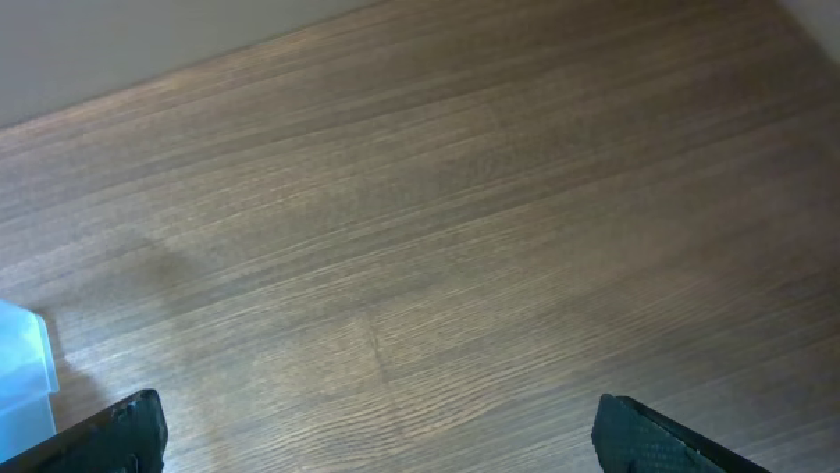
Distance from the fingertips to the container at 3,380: 30.6 centimetres.
